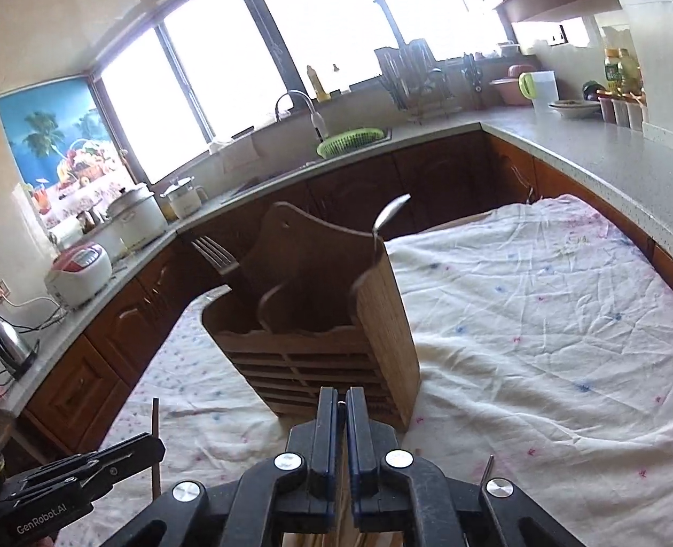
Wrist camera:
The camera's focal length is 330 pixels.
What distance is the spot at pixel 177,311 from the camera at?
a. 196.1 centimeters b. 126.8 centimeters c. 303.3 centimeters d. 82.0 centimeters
b
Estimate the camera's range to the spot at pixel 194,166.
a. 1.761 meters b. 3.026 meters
a
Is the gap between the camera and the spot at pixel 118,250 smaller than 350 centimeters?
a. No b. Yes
b
